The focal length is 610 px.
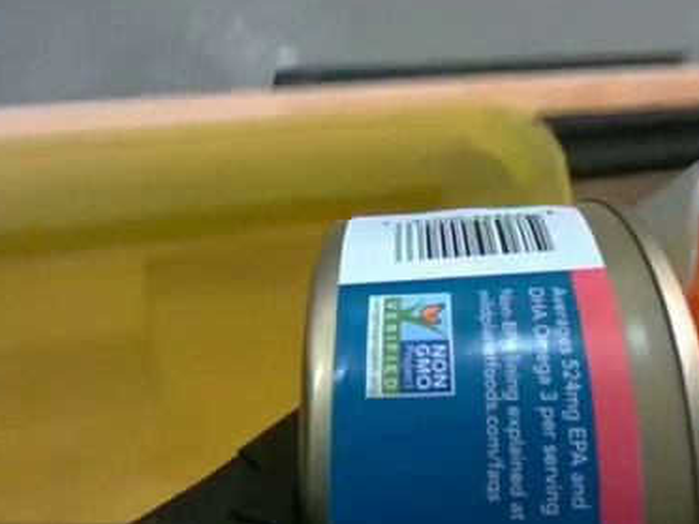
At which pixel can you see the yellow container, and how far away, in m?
(94,288), 0.194 m

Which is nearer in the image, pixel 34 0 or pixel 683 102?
pixel 683 102

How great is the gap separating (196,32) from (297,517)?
1.24 metres

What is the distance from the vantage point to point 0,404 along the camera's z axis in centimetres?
18.4

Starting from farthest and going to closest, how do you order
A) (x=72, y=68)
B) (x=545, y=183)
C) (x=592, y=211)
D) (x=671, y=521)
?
(x=72, y=68), (x=545, y=183), (x=592, y=211), (x=671, y=521)

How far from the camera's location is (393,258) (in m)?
0.08

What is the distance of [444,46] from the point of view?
1.18m

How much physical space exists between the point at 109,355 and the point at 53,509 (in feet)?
0.15

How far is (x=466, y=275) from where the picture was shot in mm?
73

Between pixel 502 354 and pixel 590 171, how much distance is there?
0.568 ft

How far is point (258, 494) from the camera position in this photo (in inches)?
2.53

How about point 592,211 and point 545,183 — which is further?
point 545,183

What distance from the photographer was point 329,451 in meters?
0.06

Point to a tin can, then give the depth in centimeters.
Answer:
(506, 421), 5.9 centimeters

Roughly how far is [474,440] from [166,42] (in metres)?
1.24

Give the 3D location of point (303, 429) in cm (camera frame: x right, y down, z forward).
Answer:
(-0.5, 1.7, 6.4)

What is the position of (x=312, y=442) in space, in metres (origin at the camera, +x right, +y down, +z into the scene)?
(-0.004, 0.018, 0.062)

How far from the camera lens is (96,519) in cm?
18.0

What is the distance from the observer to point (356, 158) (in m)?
0.16
